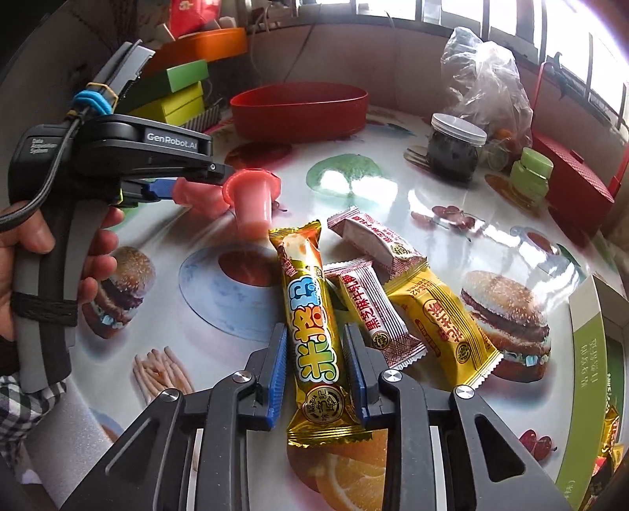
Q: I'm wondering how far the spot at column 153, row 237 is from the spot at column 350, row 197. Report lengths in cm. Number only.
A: 18.5
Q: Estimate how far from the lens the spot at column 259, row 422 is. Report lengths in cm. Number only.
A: 6.4
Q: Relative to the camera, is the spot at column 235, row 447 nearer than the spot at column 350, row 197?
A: Yep
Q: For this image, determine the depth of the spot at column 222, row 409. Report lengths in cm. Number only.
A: 6.0
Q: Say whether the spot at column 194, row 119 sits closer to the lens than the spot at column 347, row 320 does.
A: Nope
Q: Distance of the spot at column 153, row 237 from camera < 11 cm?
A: Nope
